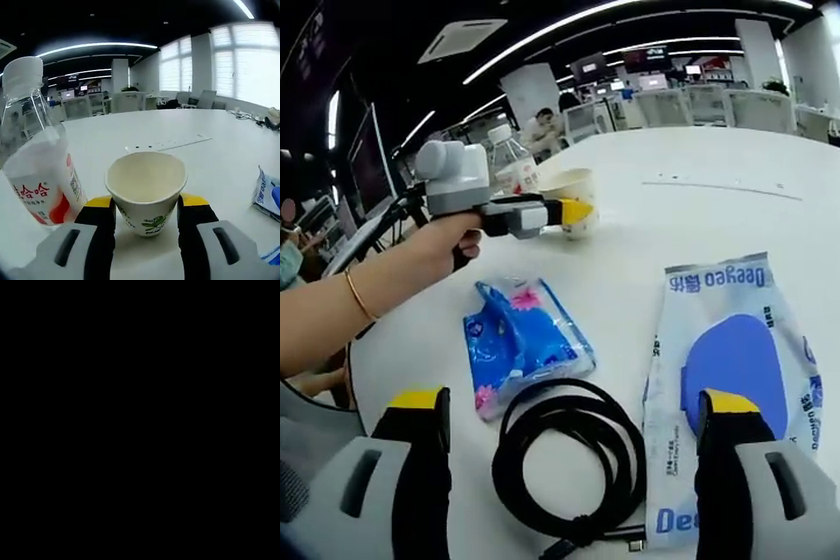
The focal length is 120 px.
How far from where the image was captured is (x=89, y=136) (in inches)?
16.55

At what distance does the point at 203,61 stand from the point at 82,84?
539.9 cm

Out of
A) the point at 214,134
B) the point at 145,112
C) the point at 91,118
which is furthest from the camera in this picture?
the point at 145,112

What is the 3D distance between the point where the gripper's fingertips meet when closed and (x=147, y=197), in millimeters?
14

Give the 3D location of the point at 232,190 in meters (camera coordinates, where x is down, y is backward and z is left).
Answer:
(0.087, -0.158, -0.160)

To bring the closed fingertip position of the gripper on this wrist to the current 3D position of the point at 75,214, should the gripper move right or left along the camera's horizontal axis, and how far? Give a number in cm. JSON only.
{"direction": "left", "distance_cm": 4.9}

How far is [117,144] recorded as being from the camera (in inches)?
13.93

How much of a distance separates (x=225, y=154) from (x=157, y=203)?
298mm

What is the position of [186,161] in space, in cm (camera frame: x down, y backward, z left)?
(4.7, -25.9, -10.3)

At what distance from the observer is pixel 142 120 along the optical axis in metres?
0.599

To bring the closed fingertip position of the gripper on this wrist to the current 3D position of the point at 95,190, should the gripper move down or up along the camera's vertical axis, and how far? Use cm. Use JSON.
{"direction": "down", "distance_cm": 2.9}

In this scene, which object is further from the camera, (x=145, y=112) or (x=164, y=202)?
(x=145, y=112)

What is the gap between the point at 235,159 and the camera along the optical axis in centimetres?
24.7

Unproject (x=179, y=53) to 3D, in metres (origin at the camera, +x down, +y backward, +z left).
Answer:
(-2.620, -2.945, -1.169)

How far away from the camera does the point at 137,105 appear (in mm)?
1858

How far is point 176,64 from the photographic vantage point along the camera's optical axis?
3184 millimetres

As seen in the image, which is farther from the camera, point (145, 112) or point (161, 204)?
point (145, 112)

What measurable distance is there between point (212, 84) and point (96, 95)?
268.2 centimetres

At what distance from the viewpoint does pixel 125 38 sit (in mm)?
3024

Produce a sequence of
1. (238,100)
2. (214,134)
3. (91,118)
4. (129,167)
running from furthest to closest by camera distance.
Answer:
(238,100), (91,118), (214,134), (129,167)

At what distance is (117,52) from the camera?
13.378 ft

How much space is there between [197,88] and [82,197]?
10.737 feet

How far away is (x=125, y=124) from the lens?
56.0 cm

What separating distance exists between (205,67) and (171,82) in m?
1.508

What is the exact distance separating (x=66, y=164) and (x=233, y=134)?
557 millimetres

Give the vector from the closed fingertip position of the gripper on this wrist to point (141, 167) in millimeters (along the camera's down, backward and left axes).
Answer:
(-26, -6, -1)
